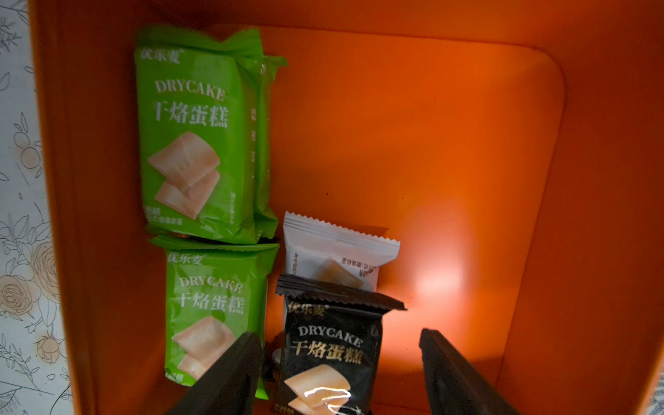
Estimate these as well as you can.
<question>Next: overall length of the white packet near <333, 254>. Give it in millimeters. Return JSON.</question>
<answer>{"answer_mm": 46}</answer>
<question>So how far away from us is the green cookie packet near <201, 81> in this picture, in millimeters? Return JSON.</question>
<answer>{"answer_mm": 87}</answer>
